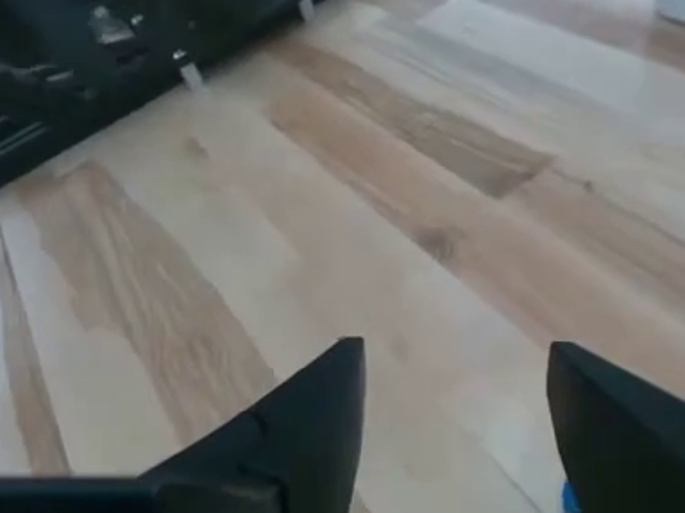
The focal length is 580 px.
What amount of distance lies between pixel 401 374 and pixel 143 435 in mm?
112

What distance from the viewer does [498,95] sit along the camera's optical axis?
1.087 ft

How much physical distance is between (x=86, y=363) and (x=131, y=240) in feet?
0.270

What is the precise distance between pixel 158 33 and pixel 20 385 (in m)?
0.292

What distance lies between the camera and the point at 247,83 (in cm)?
43.4

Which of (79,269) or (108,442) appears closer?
(108,442)

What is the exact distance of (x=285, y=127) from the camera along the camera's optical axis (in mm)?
380

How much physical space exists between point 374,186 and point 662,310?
0.514ft

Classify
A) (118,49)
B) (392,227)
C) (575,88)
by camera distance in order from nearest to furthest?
(392,227)
(575,88)
(118,49)

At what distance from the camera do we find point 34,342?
12.43 inches

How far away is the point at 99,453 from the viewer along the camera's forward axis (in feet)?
0.835

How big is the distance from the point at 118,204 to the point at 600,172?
283 millimetres

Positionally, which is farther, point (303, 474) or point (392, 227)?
point (392, 227)

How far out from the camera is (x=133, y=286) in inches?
12.63

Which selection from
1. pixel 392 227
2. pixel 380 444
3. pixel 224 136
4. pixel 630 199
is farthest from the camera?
pixel 224 136

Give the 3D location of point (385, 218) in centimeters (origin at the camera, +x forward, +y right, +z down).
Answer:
(29.4, 2.2, -1.9)

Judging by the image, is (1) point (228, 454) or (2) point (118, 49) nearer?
(1) point (228, 454)

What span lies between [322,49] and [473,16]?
0.111 metres

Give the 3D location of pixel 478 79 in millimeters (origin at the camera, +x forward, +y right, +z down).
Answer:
(349, 83, -107)

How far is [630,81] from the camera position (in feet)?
0.993

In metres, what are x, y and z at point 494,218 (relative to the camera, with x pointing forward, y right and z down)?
(0.270, 0.072, -0.018)

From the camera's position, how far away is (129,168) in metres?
0.404

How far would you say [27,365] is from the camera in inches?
12.05
